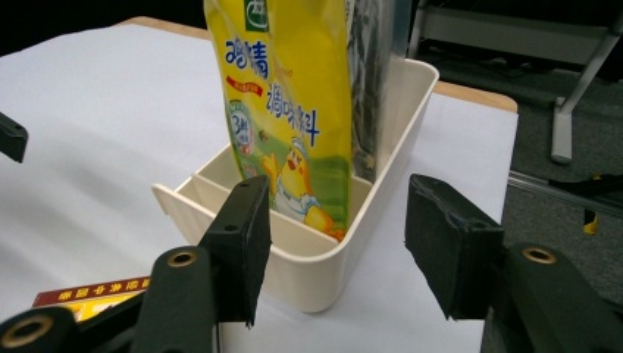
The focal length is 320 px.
how far past point (181, 102) is point (616, 143), depth-wise
Answer in inches. Tell me briefly.
Answer:
Around 38.0in, I think.
How far from the camera would you say point (592, 155) is? Answer in inches. Answer in a sentence.
Answer:
Its depth is about 53.0in.
Distance of point (65, 74) from the lens? Answer in inches. Answer in a sentence.
Answer:
Point (65, 74) sits about 19.3in away.
Need depth of point (420, 86) from the camera. Answer in inches. Tell me briefly.
Answer:
11.7in or so.
Estimate how far from the lens point (231, 205) is. Answer in inches. Tell me briefly.
Answer:
3.3in from the camera.
dist point (404, 147) to point (616, 143)? Answer in inches. Tell me briefly.
Answer:
About 67.9in apart.
